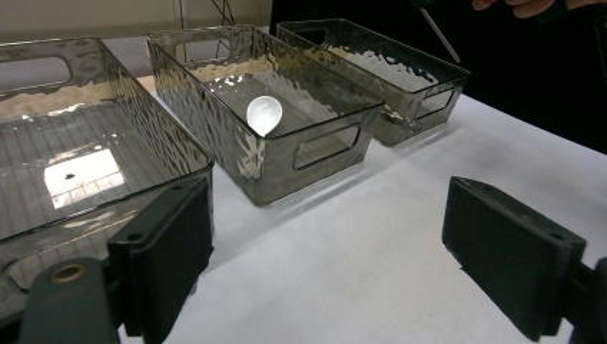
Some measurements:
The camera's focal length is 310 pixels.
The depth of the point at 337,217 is 29.0 centimeters.
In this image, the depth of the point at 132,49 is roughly 112.5 centimeters.
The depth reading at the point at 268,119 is 37.2 centimeters.
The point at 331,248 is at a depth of 26.1 centimeters.
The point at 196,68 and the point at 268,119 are 15.6 centimeters apart.
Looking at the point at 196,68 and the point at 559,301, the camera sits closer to the point at 559,301.
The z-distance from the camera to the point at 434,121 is 43.2 centimeters.
